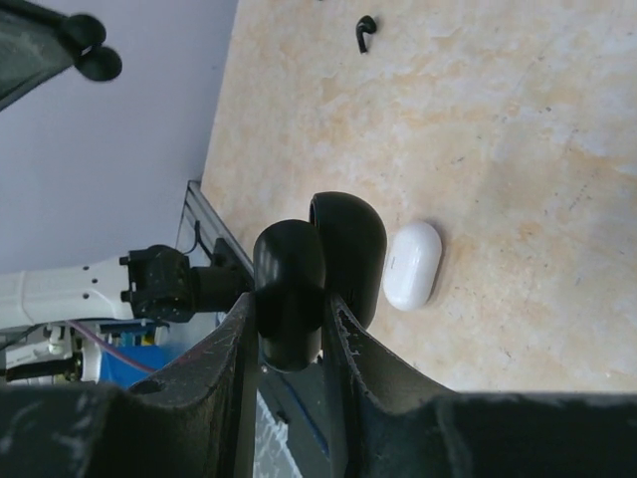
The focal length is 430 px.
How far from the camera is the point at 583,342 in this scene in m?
0.23

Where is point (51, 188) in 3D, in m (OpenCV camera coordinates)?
(-0.450, -0.085, 0.706)

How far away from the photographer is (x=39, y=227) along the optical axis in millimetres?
725

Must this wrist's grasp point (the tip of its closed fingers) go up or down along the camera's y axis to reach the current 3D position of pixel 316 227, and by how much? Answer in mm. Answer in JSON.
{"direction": "up", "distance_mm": 25}

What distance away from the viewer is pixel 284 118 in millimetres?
524

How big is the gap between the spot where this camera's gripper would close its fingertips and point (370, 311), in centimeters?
3.0

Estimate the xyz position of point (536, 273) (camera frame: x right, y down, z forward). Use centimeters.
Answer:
(12.9, 2.0, 25.7)

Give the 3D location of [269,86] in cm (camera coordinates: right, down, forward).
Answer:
(-6.5, -20.0, 56.2)

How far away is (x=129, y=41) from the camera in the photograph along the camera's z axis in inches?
26.12

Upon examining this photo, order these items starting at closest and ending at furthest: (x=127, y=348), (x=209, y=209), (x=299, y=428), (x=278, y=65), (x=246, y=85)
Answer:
(x=299, y=428) < (x=278, y=65) < (x=246, y=85) < (x=209, y=209) < (x=127, y=348)

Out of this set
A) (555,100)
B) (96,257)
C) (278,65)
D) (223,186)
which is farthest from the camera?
(96,257)

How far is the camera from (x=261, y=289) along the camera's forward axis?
13.1 centimetres

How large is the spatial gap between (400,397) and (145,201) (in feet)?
2.66

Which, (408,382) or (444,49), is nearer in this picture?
(408,382)

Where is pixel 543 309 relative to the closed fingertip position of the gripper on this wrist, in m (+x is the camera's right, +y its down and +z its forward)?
(0.139, 0.019, 0.103)

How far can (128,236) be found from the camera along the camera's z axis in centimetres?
81.3

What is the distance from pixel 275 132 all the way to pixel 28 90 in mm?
376

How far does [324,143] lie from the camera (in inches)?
17.63

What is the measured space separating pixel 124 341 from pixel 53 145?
46.2cm

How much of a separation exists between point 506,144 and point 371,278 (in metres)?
0.18

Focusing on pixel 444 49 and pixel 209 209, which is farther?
pixel 209 209

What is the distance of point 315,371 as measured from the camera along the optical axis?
17.31 inches

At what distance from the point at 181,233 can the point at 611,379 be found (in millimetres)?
757

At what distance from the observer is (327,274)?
142 millimetres

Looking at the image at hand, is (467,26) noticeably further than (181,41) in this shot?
No

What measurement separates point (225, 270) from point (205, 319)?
0.547ft

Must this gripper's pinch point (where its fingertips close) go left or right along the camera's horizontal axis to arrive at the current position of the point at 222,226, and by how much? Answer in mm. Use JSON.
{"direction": "left", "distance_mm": 143}
